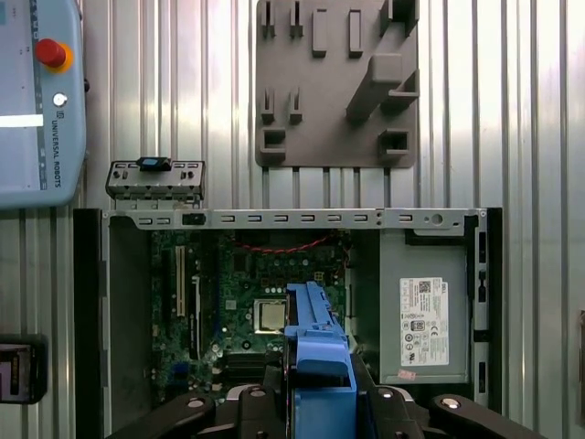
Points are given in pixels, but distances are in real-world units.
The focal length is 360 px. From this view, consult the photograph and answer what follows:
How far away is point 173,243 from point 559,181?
514 mm

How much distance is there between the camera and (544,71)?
0.479 meters

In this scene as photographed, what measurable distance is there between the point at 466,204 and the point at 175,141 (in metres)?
0.392

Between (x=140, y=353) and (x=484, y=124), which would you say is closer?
(x=140, y=353)

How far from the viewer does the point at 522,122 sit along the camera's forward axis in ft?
1.568

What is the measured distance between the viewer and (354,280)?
1.474ft

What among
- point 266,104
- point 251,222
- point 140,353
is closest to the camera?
point 251,222

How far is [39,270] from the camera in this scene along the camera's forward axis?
0.466 metres

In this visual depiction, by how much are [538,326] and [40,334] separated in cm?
65.8

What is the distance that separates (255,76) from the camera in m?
0.469

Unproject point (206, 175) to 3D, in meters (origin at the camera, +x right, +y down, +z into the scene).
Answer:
(-0.112, -0.063, 0.468)

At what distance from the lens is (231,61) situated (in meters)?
0.470

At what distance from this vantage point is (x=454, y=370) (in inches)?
12.42

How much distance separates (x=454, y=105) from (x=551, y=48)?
0.153 meters

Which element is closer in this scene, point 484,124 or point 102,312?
point 102,312

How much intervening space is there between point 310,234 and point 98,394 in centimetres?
27.2

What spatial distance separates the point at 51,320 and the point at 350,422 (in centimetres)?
48.8

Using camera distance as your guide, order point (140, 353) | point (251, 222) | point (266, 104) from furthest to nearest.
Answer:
point (266, 104) → point (140, 353) → point (251, 222)

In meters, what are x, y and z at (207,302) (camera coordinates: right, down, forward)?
(-0.094, 0.086, 0.398)

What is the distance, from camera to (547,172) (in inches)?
18.83

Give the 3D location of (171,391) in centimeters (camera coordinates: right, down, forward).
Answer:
(-15.2, 21.0, 44.9)

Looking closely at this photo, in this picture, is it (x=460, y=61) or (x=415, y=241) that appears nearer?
(x=415, y=241)

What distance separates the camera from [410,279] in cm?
31.6
